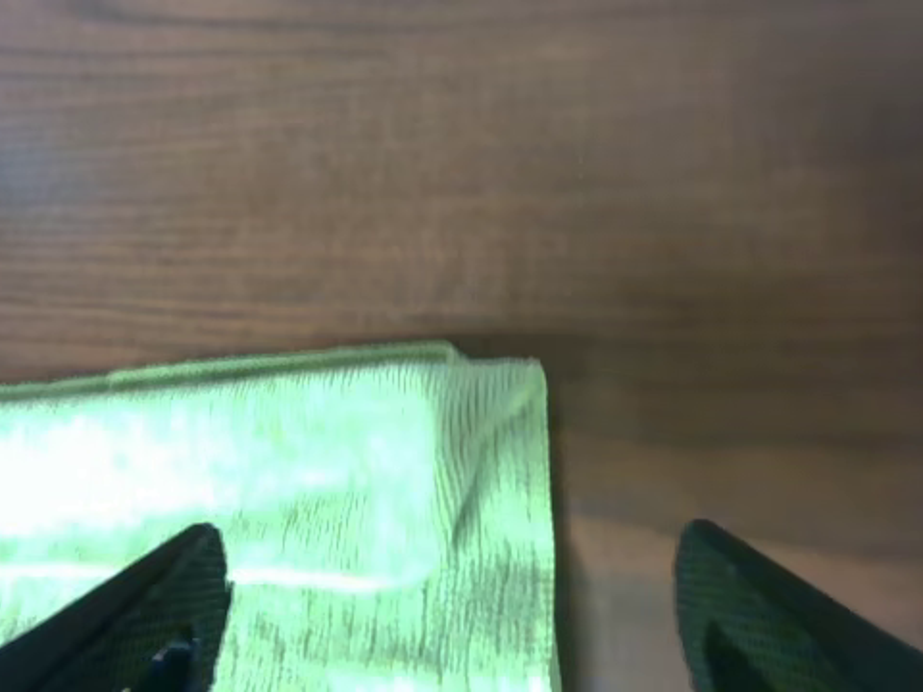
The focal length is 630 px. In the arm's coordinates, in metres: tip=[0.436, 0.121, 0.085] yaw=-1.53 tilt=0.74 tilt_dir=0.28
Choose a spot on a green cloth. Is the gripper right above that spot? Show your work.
Green cloth: at (356, 454)
Spot straight below the gripper: (507, 551)
Error right in the picture ~ -0.041 m
Error up in the picture ~ 0.027 m
Picture right, in the arm's axes = (cos(yaw), sin(yaw)) = (cos(-1.53), sin(-1.53)) = (0.041, -0.999)
Picture up, in the arm's axes = (-sin(yaw), cos(yaw)) = (0.999, 0.041)
Move = error right * picture right + error up * picture up = -0.041 * (0.041, -0.999) + 0.027 * (0.999, 0.041) = (0.025, 0.042) m
Goal = tip + move = (0.436, 0.121) + (0.025, 0.042) = (0.461, 0.163) m
Distance to move = sqrt(0.025**2 + 0.042**2) = 0.049 m
Lined up (within 0.02 m)? 0.049 >= 0.02, so no
